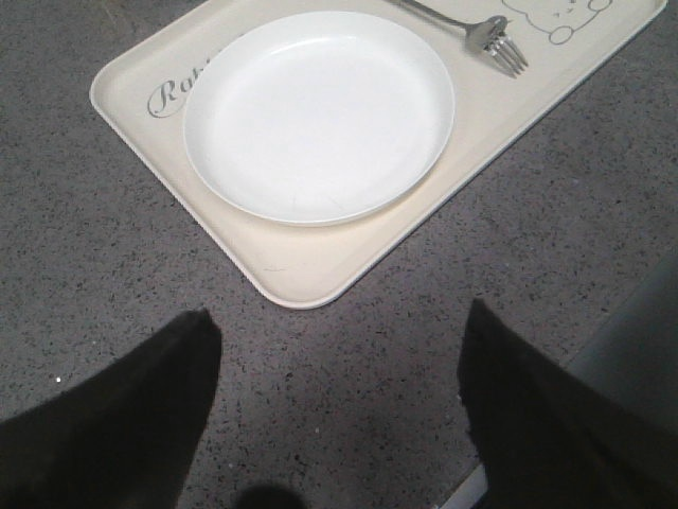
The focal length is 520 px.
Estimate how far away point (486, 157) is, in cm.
33.6
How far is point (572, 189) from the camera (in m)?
0.324
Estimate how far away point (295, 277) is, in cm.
31.3
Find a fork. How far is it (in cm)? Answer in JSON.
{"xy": [485, 36], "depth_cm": 37.7}
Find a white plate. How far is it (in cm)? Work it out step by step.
Position in the image: (319, 117)
Edges: (184, 118), (452, 118)
Apparent size = 452 − 184 = 268 px
Actual size ≈ 18.2 cm
Distance = focal length × actual size ÷ apparent size = 520 × 18.2 ÷ 268 = 35.3 cm
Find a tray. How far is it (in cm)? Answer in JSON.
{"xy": [302, 267], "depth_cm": 31.6}
